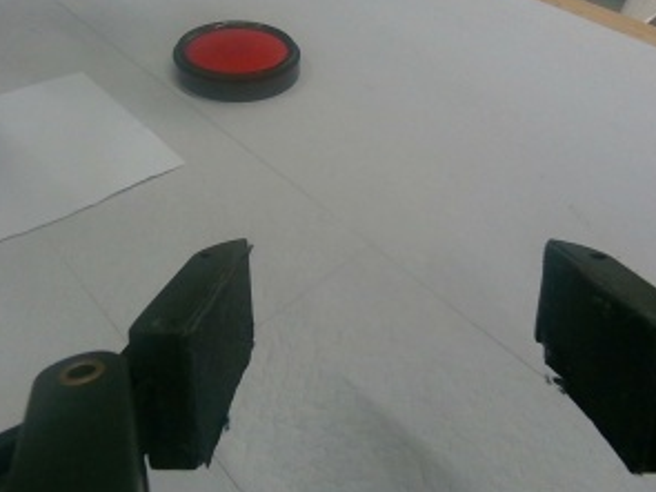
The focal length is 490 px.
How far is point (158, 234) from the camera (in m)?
0.188
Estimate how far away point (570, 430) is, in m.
0.148
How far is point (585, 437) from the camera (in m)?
0.147
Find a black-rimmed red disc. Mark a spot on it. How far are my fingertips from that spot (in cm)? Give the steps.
Where the fingertips would meet: pixel (391, 274), depth ~ 11.2 cm
Black-rimmed red disc: pixel (236, 56), depth ~ 26.2 cm
Forward = object depth - fingertip depth = 26.2 - 11.2 = 15.0 cm
Right of the fingertips ~ -7.2 cm
Down from the fingertips ~ -11.0 cm
Distance = sqrt(forward**2 + right**2 + down**2) = sqrt(15.0**2 + (-7.2)**2 + (-11.0)**2) = 19.9 cm
